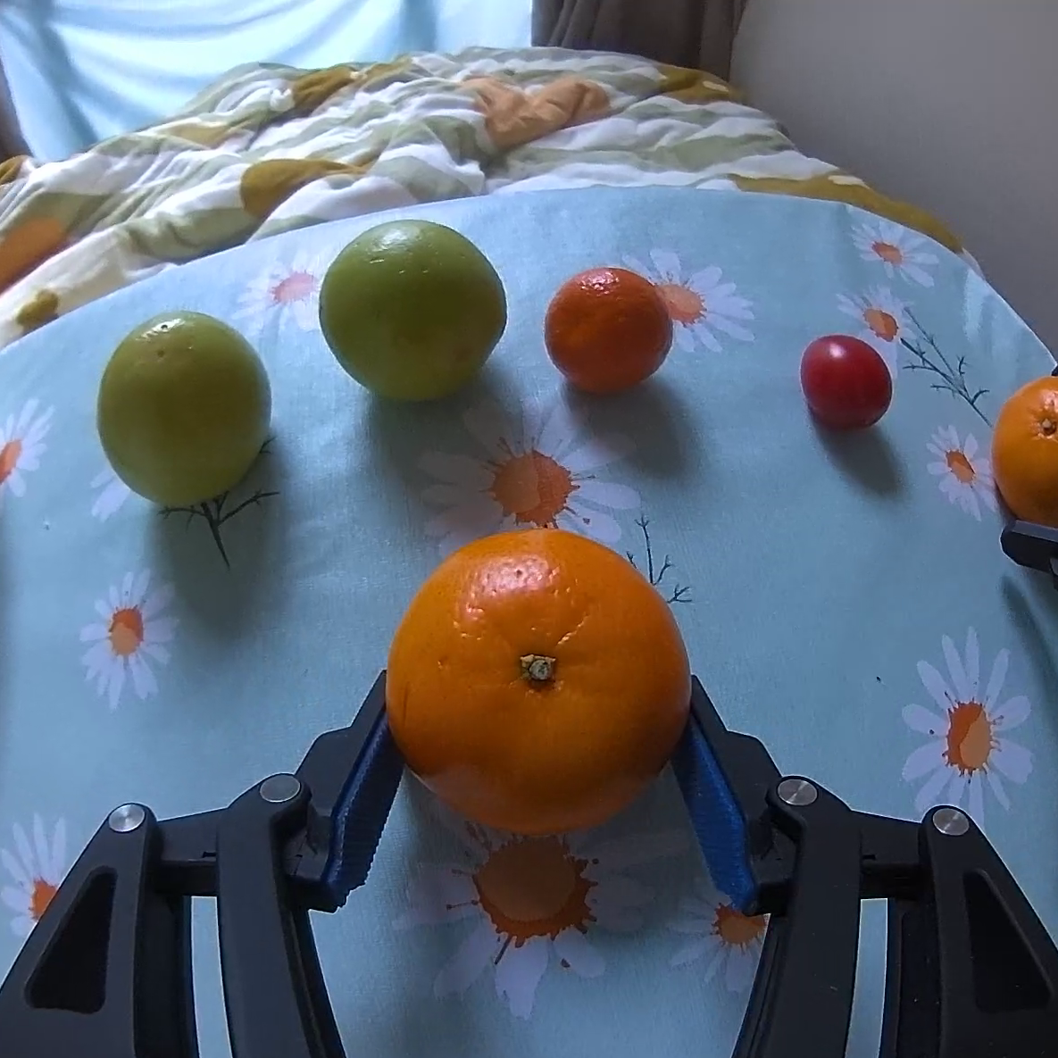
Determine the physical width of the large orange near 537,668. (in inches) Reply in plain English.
Something like 2.1 inches.
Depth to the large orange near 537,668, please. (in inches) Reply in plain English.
That's 3.3 inches.
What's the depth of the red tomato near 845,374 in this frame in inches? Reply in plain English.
Roughly 5.8 inches from the viewpoint.
